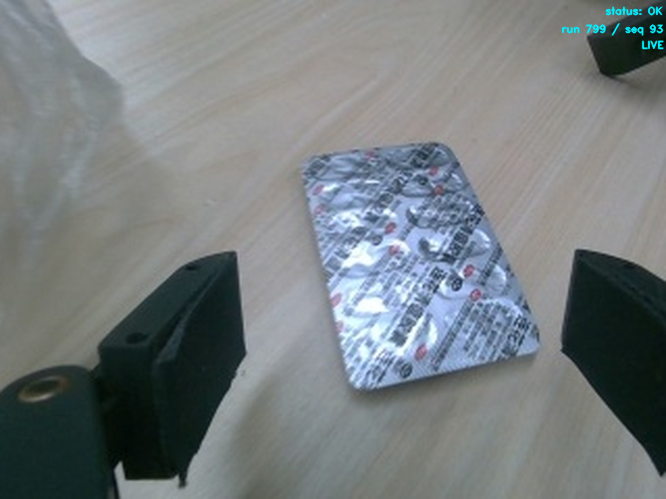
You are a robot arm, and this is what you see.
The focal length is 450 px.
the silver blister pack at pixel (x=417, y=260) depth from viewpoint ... 14.0 cm.
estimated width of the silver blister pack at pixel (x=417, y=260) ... 5.6 cm.
